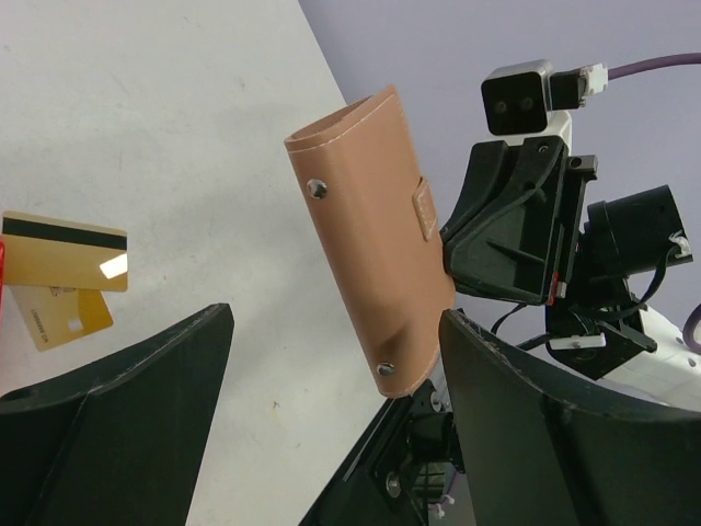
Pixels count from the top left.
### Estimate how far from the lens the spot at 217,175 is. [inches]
18.2

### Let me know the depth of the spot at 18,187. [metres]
0.311

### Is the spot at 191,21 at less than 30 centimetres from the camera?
No

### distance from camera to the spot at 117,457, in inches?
3.1

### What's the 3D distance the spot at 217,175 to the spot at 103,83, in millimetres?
130

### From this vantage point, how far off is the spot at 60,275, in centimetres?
31.6

